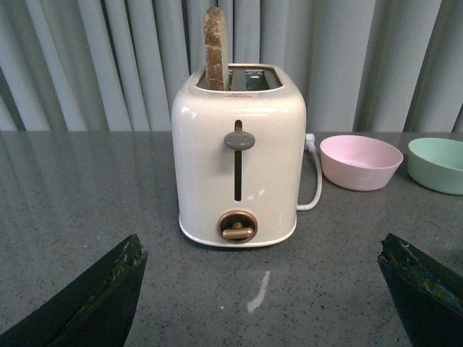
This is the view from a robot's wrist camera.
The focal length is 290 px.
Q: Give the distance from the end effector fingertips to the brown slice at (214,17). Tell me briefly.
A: About 10.0 inches straight-line.
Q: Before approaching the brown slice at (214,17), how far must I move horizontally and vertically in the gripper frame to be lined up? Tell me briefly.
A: Shift 1.0 inches left and 2.6 inches up.
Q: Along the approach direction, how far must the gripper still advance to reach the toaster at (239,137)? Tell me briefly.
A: Around 4.9 inches to go.
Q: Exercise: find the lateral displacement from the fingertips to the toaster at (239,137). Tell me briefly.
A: About 0.1 inches left, I think.
